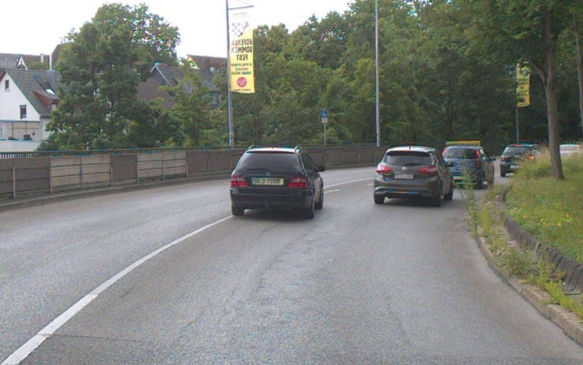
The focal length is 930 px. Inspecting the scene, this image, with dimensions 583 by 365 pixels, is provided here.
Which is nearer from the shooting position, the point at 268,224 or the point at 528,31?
the point at 268,224

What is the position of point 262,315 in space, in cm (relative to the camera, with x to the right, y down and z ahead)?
(-29, 123, 913)

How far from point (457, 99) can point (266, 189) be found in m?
62.5

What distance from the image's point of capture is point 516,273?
11.4 m

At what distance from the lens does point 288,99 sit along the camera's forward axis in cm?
6265

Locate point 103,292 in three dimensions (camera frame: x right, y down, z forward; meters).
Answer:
(-2.03, 1.13, 9.99)

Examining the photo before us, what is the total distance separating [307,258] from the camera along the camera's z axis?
538 inches

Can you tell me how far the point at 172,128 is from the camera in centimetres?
4514

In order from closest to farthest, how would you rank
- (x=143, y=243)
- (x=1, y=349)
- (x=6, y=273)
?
(x=1, y=349)
(x=6, y=273)
(x=143, y=243)

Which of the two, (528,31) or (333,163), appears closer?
(528,31)

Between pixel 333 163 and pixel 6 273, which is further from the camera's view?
pixel 333 163

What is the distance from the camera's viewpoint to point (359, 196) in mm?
28163

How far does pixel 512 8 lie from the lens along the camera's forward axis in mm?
27169

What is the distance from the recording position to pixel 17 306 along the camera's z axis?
8.96 metres

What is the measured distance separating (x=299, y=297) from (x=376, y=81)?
195 feet

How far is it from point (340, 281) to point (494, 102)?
230ft

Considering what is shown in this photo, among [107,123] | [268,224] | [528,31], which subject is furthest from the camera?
[107,123]

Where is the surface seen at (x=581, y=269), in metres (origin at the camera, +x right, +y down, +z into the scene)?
(3.10, 0.89, 10.29)

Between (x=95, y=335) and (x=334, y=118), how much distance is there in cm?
6207

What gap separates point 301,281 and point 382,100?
5865 centimetres

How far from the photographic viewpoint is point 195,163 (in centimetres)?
3465

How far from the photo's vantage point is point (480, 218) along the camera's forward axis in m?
19.1

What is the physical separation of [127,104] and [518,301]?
35837mm
